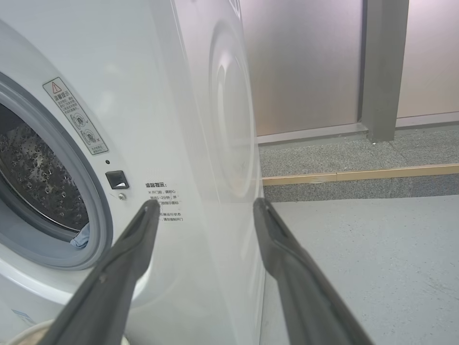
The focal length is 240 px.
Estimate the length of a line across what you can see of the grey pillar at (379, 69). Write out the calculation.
Actual span ≈ 15.2 cm
Endpoints: (361, 69), (401, 71)
Span in pixels = √((401 - 361)² + (71 - 69)²) = 40 px
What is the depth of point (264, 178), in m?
0.940
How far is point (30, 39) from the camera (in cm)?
19.6
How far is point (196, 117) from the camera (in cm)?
22.7
